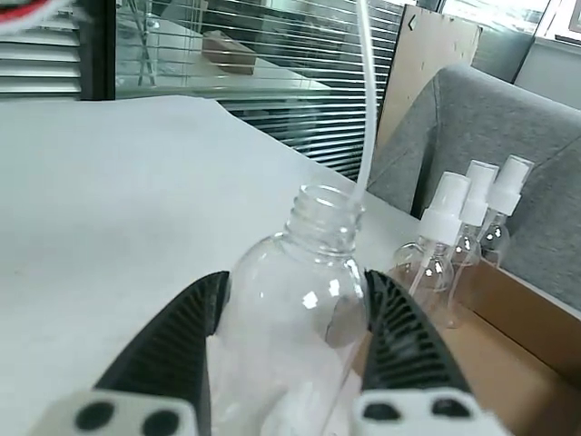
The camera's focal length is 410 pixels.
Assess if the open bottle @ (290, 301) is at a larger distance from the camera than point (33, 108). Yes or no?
No
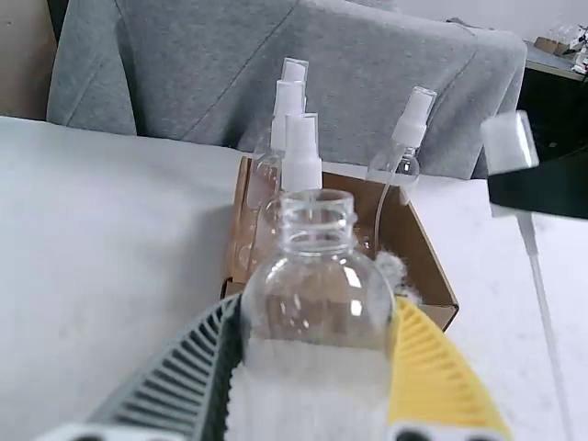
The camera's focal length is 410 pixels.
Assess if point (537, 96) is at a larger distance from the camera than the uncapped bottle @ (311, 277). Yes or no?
Yes
